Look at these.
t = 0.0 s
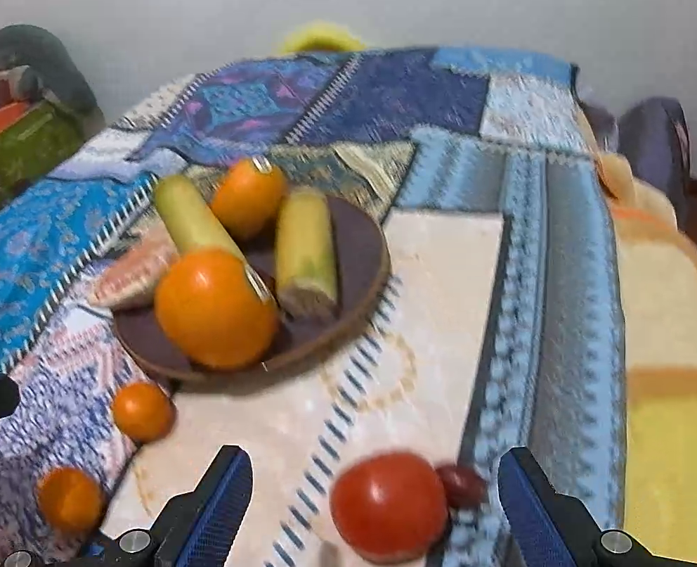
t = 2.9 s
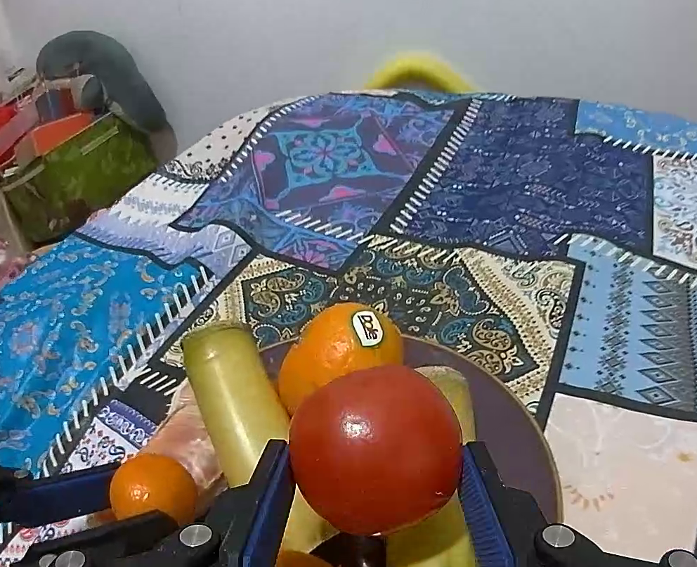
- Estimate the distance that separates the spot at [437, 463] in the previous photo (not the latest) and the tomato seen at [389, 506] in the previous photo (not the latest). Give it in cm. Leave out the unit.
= 4.5
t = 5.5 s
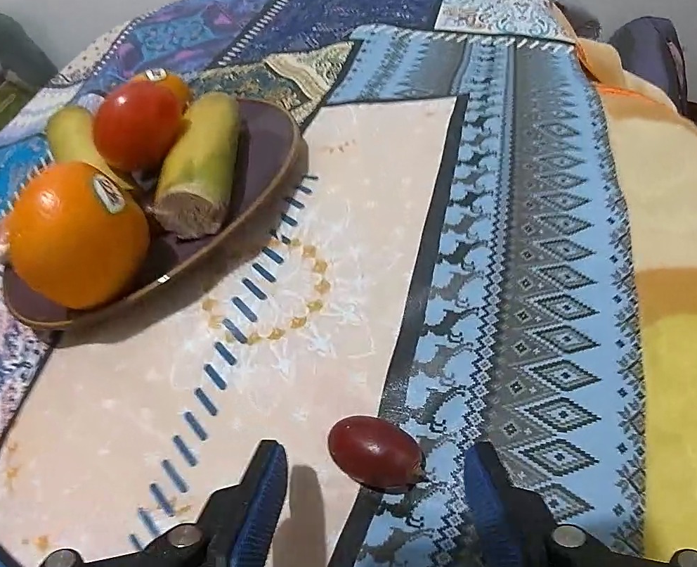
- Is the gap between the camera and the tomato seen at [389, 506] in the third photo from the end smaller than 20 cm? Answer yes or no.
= yes
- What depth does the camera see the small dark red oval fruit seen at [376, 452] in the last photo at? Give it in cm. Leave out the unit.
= 11.3
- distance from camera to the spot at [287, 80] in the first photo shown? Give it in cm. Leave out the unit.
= 56.8
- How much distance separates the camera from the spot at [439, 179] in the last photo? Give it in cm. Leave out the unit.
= 19.4
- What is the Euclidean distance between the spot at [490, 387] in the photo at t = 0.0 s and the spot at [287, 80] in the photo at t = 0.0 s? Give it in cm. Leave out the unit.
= 51.7
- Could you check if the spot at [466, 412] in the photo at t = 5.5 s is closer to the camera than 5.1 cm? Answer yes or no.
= no
